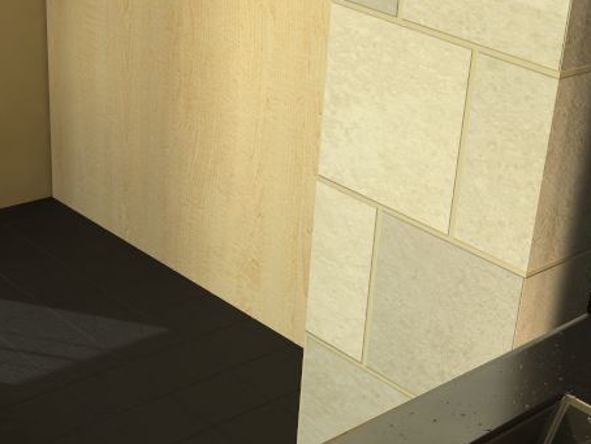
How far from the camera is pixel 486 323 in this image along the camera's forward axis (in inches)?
70.3

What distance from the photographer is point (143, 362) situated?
2.59 meters

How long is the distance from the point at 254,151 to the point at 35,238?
783mm

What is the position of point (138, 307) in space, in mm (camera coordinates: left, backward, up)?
(373, -2814, -207)

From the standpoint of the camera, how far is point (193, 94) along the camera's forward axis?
2.77m

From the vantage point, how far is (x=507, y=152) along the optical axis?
1678 mm

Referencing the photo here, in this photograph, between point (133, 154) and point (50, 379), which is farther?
point (133, 154)

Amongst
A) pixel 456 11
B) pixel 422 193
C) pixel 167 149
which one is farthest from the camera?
pixel 167 149

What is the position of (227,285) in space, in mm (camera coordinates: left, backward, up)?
(165, -2852, -157)

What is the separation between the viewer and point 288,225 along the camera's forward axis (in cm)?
262

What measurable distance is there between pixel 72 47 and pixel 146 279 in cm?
65

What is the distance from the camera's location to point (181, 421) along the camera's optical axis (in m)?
2.38

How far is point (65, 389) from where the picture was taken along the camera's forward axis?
8.10 feet

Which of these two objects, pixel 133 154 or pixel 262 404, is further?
pixel 133 154

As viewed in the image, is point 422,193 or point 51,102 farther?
point 51,102

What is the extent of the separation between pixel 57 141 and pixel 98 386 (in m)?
1.01

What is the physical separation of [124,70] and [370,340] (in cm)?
125

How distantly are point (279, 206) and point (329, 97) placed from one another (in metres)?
0.72

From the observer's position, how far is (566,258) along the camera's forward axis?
1.77 meters

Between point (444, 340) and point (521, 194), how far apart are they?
313 mm

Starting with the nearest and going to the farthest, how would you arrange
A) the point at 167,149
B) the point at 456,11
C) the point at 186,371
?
the point at 456,11 → the point at 186,371 → the point at 167,149

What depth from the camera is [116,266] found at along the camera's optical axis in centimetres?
301

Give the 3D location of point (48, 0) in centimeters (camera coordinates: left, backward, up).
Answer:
(64, -315, 58)
